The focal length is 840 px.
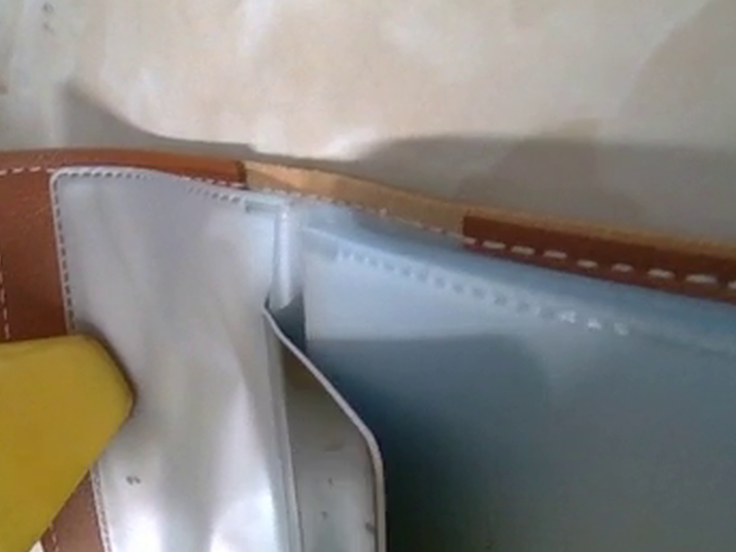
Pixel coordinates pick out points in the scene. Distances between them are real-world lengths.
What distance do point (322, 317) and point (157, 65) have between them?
52 mm

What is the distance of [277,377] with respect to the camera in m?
0.113

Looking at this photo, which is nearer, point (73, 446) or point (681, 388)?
point (681, 388)

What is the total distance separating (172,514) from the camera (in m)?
0.146

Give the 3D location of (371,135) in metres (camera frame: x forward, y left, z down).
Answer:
(0.093, 0.000, -0.015)

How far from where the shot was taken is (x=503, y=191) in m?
0.081

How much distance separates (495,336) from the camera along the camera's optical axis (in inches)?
3.01

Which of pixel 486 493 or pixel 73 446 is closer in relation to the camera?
pixel 486 493

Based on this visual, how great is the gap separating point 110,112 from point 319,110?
5.4 centimetres

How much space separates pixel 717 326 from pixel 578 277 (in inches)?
0.52

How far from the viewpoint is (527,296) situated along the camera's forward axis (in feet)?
0.239

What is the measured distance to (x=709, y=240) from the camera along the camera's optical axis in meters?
0.066

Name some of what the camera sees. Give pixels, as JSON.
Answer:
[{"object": "thin credit card", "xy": [326, 486]}]

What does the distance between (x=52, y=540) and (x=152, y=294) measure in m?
0.066

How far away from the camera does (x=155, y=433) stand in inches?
5.57

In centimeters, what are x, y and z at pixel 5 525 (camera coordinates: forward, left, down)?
(12.6, 5.6, 3.9)

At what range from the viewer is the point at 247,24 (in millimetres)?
105

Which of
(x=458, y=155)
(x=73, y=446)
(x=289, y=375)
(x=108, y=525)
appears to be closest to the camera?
(x=458, y=155)
